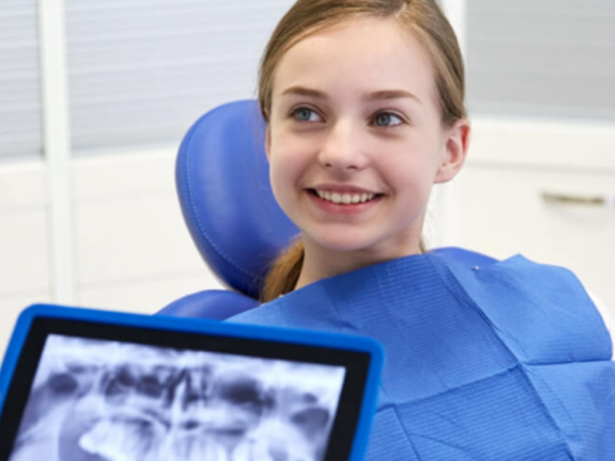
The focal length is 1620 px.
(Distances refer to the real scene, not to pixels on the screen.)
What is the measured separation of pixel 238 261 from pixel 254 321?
191mm

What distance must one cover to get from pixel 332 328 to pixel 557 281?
0.22 m

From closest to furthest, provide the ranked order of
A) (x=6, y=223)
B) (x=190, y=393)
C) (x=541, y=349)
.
(x=190, y=393), (x=541, y=349), (x=6, y=223)

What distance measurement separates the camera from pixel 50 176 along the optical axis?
8.03 feet

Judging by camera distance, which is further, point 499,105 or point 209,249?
point 499,105

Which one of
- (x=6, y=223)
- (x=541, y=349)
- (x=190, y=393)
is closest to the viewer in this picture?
(x=190, y=393)

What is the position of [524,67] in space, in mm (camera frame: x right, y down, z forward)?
(351, -263, 2635)

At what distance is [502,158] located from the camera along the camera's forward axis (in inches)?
104

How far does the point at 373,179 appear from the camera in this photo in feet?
4.36

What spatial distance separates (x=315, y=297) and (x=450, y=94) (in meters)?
0.21

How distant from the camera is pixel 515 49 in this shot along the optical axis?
2630mm

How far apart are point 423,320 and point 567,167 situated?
131cm

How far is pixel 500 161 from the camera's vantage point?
2653 mm

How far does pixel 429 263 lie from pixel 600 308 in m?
0.16

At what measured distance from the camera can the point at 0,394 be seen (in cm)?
101

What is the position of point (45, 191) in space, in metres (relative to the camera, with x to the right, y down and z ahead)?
(-0.40, -0.06, 2.45)

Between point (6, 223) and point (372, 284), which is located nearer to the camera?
point (372, 284)

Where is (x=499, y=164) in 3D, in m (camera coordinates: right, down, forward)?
(0.31, -0.11, 2.66)

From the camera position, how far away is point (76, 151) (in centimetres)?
249

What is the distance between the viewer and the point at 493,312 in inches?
54.3

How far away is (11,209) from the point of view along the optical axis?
2.43 metres

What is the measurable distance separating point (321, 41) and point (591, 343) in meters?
0.35

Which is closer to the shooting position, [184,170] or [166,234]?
[184,170]
